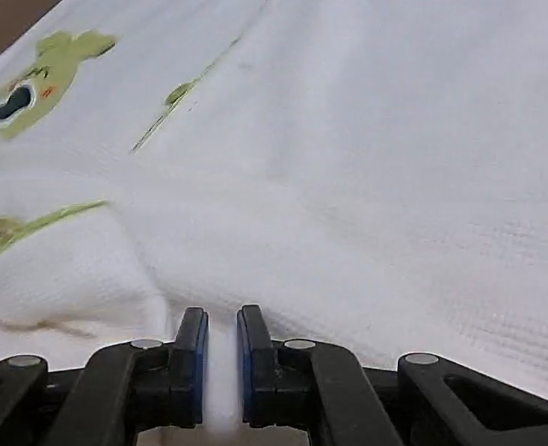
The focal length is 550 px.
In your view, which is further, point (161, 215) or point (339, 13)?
point (339, 13)

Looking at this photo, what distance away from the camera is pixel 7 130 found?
0.326m

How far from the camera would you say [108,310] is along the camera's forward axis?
0.522 feet

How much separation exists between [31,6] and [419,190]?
53.6cm

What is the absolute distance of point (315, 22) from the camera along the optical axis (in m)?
0.282

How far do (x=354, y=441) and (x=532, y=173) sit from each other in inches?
5.34

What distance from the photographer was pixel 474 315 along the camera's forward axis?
0.139 m

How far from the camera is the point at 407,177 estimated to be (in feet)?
0.619

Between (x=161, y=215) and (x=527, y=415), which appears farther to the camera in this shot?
(x=161, y=215)

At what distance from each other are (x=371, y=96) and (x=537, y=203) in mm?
91

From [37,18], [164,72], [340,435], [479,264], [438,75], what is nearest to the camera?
[340,435]

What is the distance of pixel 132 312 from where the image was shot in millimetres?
157

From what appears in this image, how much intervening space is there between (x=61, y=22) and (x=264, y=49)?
0.259m

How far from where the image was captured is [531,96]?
19.4 cm

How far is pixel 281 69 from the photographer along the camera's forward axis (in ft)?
0.865

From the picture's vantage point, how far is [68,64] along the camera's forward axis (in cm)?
36.6

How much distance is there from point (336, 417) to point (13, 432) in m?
0.046

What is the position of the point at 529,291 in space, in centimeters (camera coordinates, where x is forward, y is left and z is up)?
(14.2, -7.2, -2.0)

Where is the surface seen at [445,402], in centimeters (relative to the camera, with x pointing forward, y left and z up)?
(7.7, -2.6, -2.7)

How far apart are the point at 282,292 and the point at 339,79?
128 millimetres

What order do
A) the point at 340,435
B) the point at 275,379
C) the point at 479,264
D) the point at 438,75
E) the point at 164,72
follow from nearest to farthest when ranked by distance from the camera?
1. the point at 340,435
2. the point at 275,379
3. the point at 479,264
4. the point at 438,75
5. the point at 164,72

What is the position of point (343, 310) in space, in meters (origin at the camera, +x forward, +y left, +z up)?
(0.141, -0.018, -0.022)

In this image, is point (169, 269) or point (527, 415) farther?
point (169, 269)
